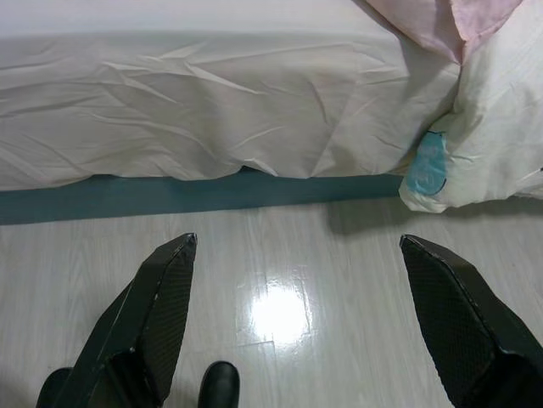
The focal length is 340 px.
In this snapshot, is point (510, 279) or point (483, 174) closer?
point (483, 174)

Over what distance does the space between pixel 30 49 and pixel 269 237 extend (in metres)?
0.50

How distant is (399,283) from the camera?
0.71m

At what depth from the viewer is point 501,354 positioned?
6.4cm

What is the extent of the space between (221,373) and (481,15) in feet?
2.07

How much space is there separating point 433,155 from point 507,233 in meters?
0.53

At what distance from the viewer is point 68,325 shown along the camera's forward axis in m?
0.59

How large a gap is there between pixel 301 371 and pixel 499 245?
0.55 metres

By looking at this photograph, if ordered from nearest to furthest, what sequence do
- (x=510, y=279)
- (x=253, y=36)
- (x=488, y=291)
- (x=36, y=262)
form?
(x=488, y=291)
(x=253, y=36)
(x=36, y=262)
(x=510, y=279)

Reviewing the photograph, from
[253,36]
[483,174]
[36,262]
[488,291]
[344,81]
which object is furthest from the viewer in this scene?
[36,262]

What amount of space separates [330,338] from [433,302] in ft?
2.06

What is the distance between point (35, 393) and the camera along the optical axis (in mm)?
552

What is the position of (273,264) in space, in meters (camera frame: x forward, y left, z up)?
(0.689, 0.019, -0.135)

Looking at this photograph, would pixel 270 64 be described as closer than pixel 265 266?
Yes

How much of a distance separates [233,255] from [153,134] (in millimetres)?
334

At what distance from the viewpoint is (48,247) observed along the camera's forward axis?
0.63 meters

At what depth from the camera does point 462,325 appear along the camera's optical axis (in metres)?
0.07

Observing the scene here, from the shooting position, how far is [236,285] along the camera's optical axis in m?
0.67

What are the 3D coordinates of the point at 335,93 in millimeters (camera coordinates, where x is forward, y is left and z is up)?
(368, -57, 116)

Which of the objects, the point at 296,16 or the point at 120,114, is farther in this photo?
the point at 120,114

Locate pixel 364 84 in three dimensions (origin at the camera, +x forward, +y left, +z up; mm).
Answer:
(364, -88, 124)

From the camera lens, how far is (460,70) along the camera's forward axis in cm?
37.1

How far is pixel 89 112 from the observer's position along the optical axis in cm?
34.9
